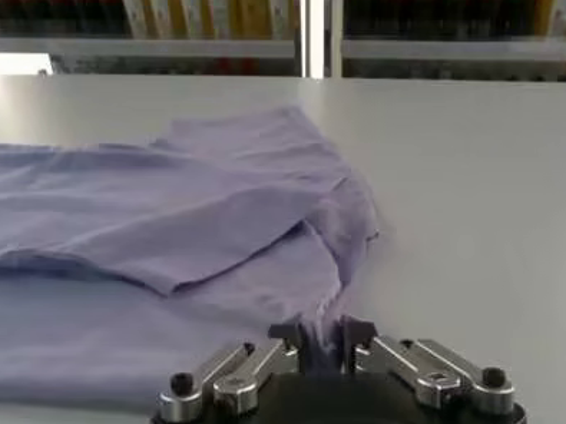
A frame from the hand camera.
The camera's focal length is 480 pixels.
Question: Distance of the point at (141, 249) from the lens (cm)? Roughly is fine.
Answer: 32 centimeters

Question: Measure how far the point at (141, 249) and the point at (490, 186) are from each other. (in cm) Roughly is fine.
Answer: 30 centimeters

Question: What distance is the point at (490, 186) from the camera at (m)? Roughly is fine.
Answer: 0.41 meters

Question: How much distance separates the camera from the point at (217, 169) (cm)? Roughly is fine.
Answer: 42 centimeters

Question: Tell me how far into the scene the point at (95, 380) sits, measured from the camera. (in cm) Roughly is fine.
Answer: 25 centimeters

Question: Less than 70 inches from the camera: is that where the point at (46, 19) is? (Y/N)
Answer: Y

